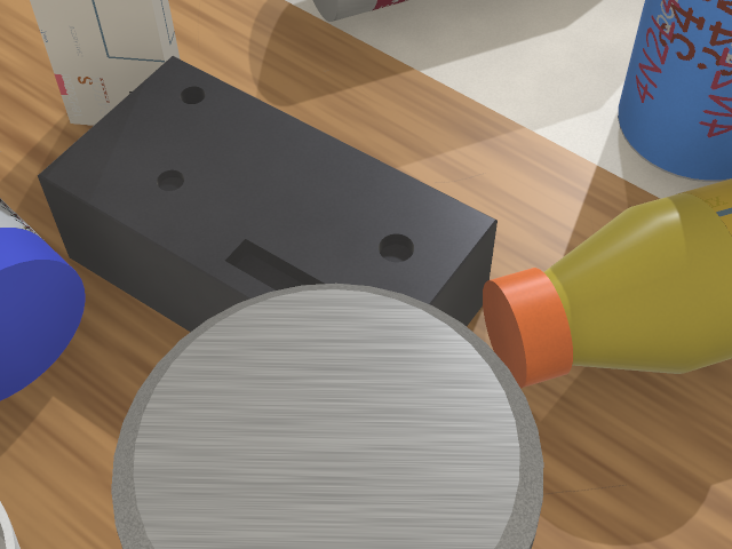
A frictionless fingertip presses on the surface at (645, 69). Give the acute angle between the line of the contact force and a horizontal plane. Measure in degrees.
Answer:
0
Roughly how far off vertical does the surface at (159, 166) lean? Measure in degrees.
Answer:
89
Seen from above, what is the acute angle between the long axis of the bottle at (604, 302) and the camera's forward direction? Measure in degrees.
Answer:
73
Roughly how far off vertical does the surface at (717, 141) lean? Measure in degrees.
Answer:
0
